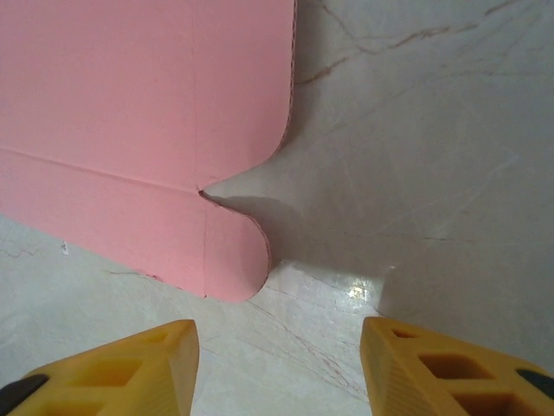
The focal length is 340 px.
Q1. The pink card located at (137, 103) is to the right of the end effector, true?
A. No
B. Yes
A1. A

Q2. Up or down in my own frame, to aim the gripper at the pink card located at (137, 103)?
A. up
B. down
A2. A

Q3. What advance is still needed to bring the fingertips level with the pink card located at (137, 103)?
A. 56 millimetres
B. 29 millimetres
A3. A

